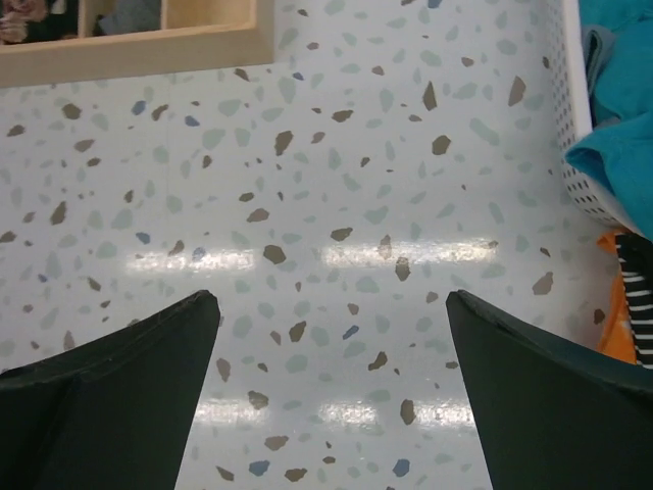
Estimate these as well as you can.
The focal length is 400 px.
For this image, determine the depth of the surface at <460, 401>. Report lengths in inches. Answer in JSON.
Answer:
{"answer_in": 12.9}
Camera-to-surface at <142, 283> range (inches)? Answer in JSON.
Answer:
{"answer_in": 14.5}
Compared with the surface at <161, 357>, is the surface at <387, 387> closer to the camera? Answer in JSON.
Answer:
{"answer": false}
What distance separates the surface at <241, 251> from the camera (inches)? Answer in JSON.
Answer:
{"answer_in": 14.2}
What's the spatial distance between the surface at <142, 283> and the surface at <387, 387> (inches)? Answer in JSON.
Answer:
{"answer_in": 9.4}
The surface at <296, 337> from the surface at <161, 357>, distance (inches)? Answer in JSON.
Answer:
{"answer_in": 9.8}
